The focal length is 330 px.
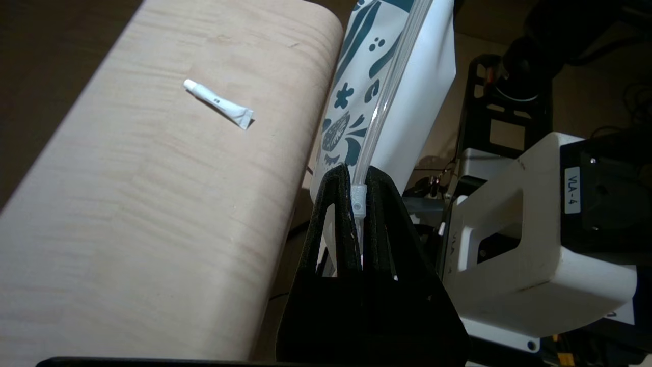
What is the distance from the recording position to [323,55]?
363 mm

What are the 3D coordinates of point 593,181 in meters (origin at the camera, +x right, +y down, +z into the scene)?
(0.203, -0.008, 0.252)

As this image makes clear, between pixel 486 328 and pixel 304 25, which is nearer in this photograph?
pixel 304 25

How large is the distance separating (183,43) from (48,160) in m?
0.164

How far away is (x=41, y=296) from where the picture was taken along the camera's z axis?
0.785 feet

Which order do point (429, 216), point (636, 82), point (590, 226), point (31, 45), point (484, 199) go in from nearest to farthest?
point (590, 226), point (31, 45), point (484, 199), point (429, 216), point (636, 82)

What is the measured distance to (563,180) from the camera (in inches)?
10.53

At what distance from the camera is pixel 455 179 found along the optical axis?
1.767 feet

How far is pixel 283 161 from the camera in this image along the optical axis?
1.006 feet

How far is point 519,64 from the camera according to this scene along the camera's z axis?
0.525 m

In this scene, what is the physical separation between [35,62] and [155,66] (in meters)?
0.108

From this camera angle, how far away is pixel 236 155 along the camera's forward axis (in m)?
0.298

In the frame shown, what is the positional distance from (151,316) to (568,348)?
50.0 cm

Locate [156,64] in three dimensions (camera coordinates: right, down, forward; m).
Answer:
(-0.167, -0.126, 0.326)

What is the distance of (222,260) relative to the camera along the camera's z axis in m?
0.264

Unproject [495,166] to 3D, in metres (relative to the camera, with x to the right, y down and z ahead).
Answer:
(0.267, -0.041, 0.527)

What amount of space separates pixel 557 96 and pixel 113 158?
1628 millimetres

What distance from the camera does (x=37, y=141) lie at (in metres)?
0.284

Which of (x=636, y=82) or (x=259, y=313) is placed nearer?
(x=259, y=313)

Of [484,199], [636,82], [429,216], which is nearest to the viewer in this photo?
[484,199]

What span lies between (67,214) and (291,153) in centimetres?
18.7

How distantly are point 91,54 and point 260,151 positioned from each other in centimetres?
19.7

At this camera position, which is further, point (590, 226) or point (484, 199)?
point (484, 199)
